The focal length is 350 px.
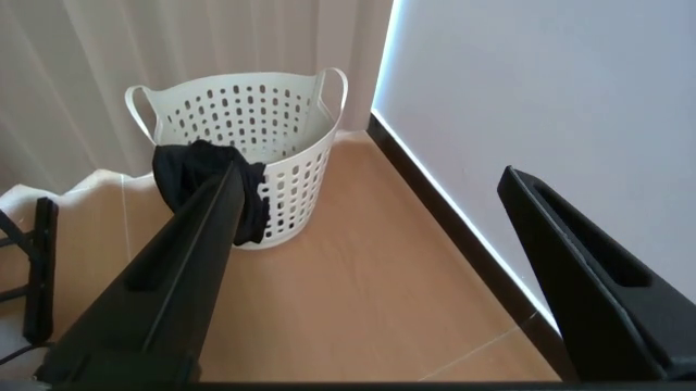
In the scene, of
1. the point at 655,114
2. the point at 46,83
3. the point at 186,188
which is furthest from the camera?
the point at 46,83

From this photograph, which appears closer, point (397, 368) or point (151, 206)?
point (397, 368)

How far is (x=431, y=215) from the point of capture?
3.593 feet

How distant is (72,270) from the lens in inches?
33.22

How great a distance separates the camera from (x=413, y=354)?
0.797 meters

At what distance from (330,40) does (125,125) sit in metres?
0.601

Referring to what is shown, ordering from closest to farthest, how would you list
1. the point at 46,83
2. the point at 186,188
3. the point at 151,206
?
the point at 186,188
the point at 46,83
the point at 151,206

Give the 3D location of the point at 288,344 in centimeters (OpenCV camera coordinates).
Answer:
(-12.7, 33.1, 78.2)

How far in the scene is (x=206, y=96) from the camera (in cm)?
91.3

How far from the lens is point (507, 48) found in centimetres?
73.3

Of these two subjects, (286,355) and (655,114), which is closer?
(655,114)

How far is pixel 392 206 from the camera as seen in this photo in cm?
110.2

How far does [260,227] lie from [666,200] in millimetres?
723

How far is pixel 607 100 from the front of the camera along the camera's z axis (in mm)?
589

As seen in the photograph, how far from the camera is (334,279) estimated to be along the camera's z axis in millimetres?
906

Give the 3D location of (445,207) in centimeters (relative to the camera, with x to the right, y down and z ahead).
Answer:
(29.0, 3.4, 102.9)

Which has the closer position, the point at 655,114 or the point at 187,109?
the point at 655,114

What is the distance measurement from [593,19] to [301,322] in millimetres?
819

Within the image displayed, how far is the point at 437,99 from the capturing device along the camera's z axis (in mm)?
959

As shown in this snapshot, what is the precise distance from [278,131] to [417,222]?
49.5 cm

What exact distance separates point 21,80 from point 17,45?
0.075m

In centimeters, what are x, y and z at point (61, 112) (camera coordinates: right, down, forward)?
(-71.7, -21.2, 87.5)

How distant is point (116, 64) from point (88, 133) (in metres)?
0.229
